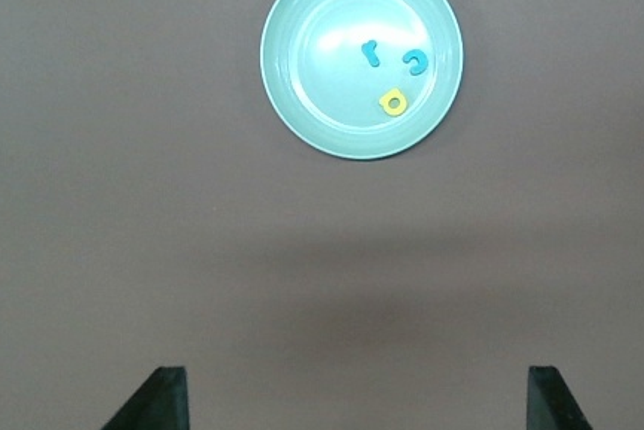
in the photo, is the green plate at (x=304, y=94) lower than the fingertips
no

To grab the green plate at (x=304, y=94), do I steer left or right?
left

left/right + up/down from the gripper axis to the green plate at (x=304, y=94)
8 cm to the left / 9 cm up

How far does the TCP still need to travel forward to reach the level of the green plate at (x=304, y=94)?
around 43 cm

